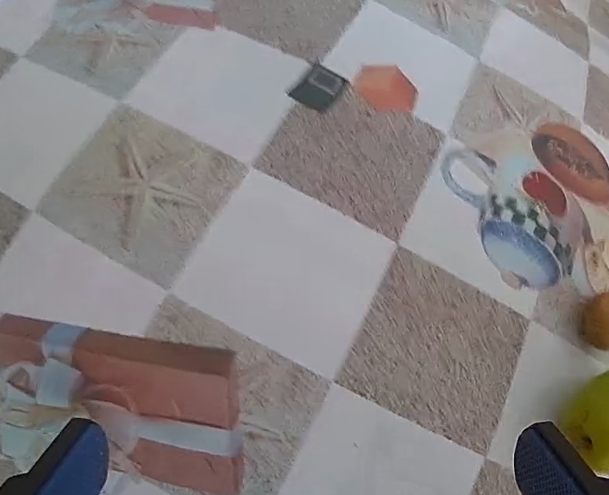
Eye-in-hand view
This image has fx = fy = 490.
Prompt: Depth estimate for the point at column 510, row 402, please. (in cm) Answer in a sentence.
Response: The depth is 17.1 centimetres.

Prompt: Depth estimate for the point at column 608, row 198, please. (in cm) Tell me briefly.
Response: Maybe 21.5 centimetres.

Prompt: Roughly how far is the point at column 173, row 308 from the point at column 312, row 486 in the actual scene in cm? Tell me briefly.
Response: Approximately 7.7 centimetres.

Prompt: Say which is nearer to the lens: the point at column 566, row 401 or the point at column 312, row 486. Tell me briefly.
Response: The point at column 312, row 486, I think.

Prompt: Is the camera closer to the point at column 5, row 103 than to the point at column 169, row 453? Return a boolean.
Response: false

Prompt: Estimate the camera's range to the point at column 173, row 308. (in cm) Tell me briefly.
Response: Depth: 16.5 centimetres.

